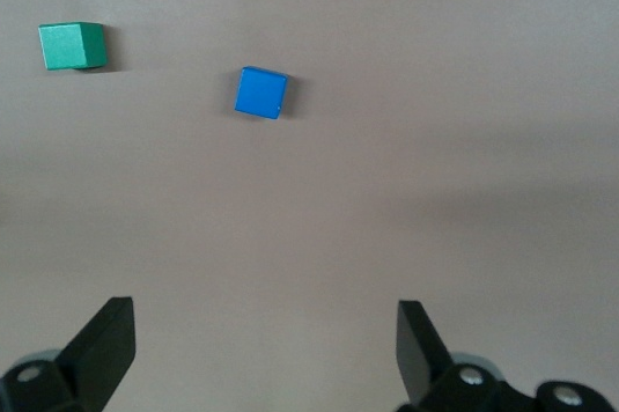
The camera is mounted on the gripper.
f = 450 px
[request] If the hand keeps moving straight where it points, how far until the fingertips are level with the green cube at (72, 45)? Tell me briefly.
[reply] The approach depth from the fingertips to the green cube at (72, 45) is about 35.4 cm.
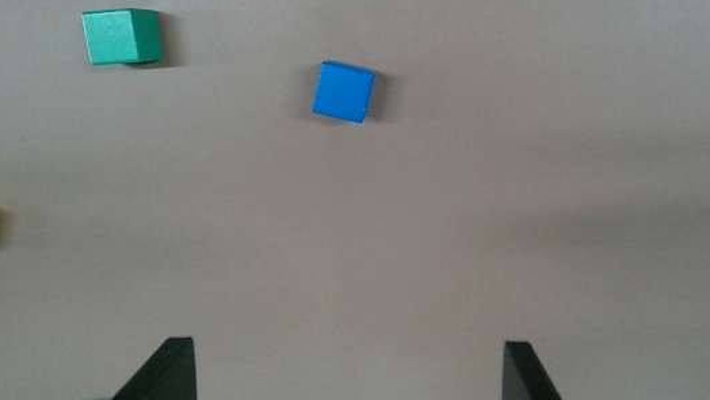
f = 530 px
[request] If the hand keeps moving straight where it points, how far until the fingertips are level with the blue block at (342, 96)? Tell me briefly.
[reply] The approach depth from the fingertips to the blue block at (342, 96) is about 34.5 cm.
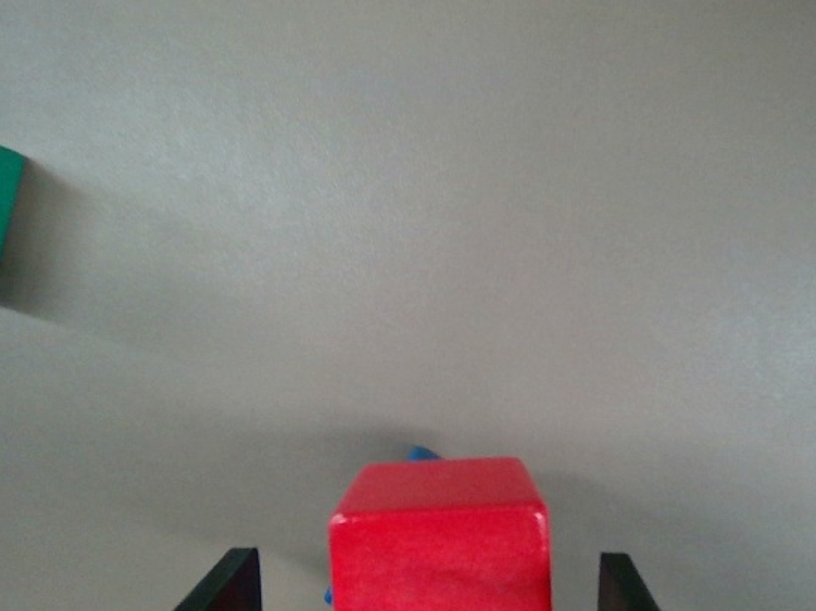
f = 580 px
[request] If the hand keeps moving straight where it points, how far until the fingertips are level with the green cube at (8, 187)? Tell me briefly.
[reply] The approach depth from the fingertips to the green cube at (8, 187) is about 6.6 cm.
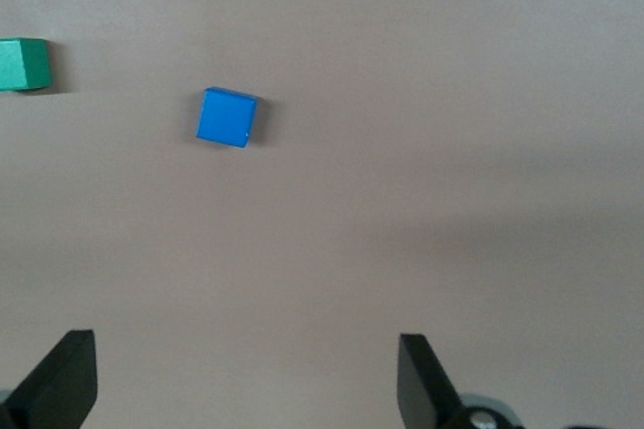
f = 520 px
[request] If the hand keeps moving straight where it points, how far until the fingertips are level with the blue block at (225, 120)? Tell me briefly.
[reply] The approach depth from the fingertips to the blue block at (225, 120) is about 35.1 cm.
